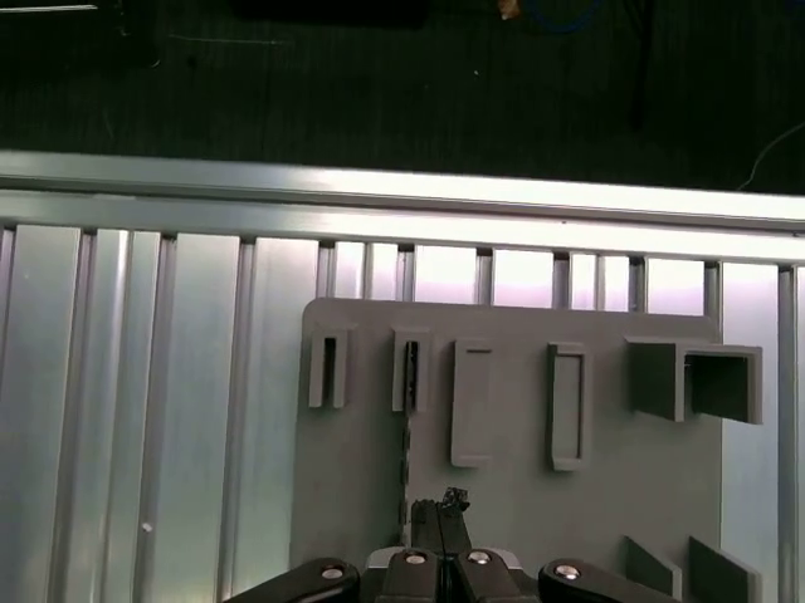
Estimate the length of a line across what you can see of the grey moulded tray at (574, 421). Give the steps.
Actual size ~ 20.8 cm
Opposite edges: (297, 438), (720, 460)
Size in the image = sqrt((720 - 297)**2 + (460 - 438)**2) = 424 px
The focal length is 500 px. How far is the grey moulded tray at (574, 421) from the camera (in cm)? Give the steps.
Distance = focal length * actual size / size in the image = 500 * 20.8 / 424 = 24.5 cm
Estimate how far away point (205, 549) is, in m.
0.24
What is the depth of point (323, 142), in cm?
106.5
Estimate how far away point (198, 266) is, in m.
0.25
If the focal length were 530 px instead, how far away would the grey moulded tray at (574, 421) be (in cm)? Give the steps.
Distance = focal length * actual size / size in the image = 530 * 20.8 / 424 = 26.0 cm
